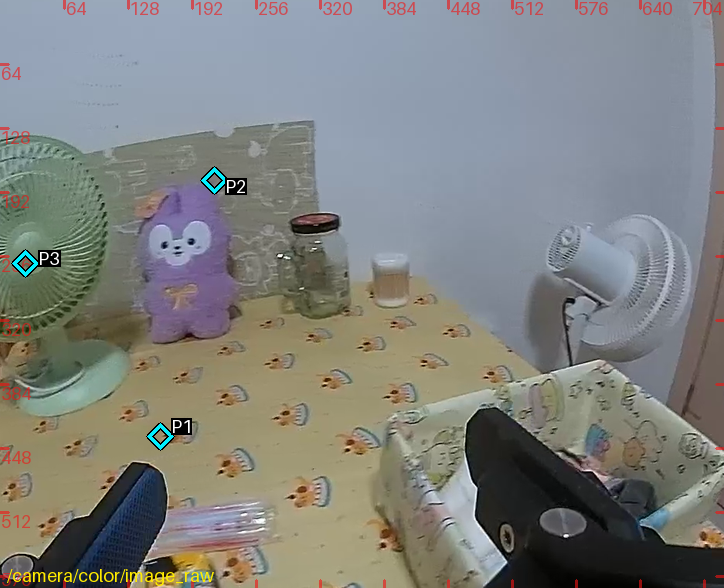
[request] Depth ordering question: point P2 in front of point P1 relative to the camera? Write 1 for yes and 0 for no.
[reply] 0
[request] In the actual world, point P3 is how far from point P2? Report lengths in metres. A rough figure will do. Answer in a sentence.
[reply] A string stretched from point P3 to point P2 would measure 0.36 m.
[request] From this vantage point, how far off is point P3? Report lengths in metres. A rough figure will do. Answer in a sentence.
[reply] Point P3 lies at roughly 0.38 m from the camera.
